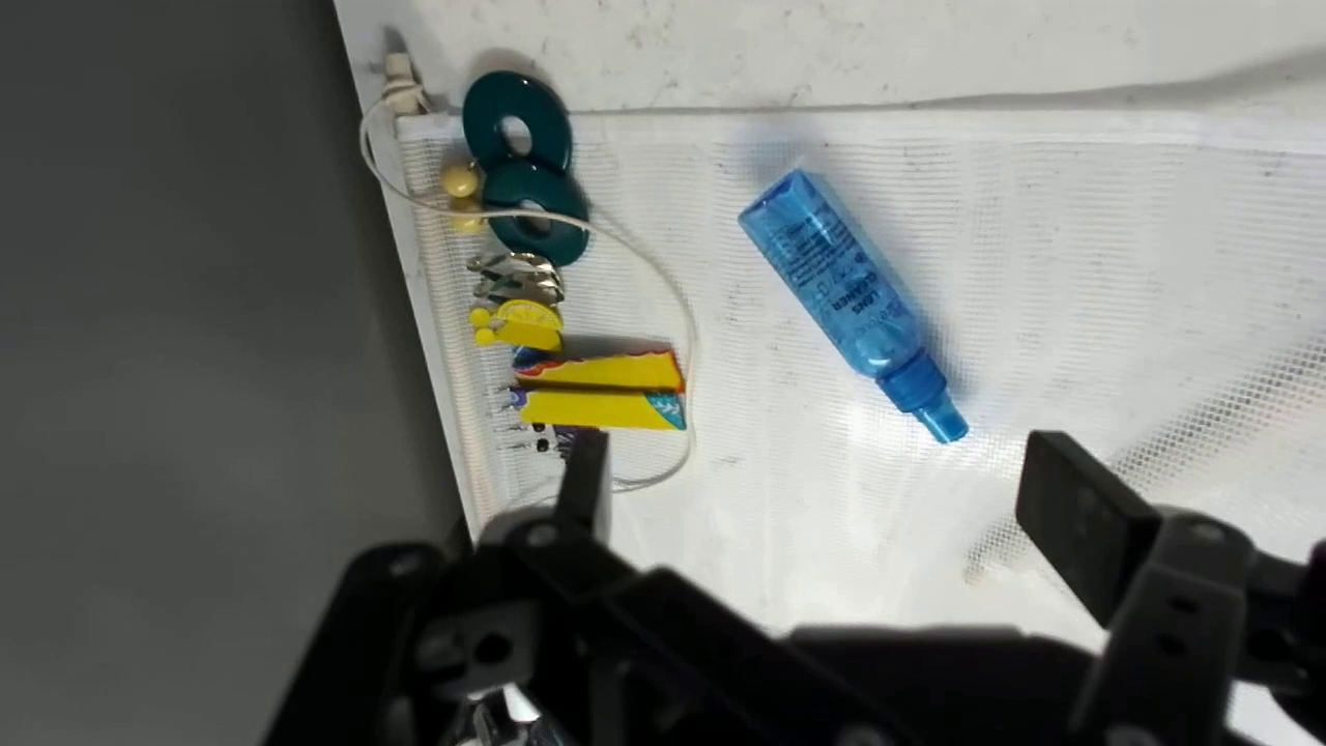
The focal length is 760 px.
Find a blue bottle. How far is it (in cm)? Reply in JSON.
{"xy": [803, 236], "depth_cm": 28.0}
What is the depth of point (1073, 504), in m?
0.138
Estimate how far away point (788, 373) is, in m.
0.348
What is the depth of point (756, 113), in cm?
29.7
